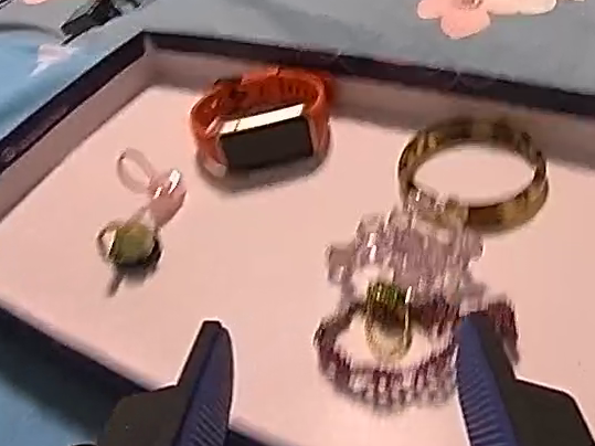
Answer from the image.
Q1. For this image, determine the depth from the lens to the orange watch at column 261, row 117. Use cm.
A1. about 29.5 cm

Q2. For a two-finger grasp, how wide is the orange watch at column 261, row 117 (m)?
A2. about 0.063 m

